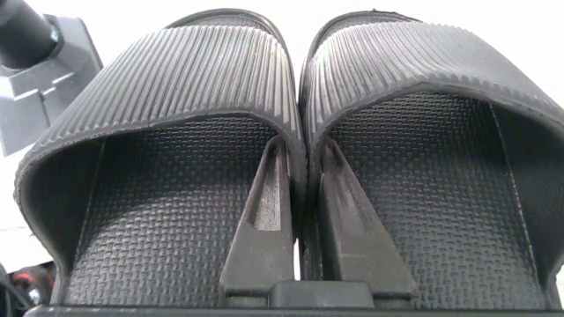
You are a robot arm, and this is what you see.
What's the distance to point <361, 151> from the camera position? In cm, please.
12.4 cm
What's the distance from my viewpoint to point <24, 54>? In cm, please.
32.7 cm
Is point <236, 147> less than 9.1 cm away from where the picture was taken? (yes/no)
no
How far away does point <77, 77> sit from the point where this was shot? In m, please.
0.342 m
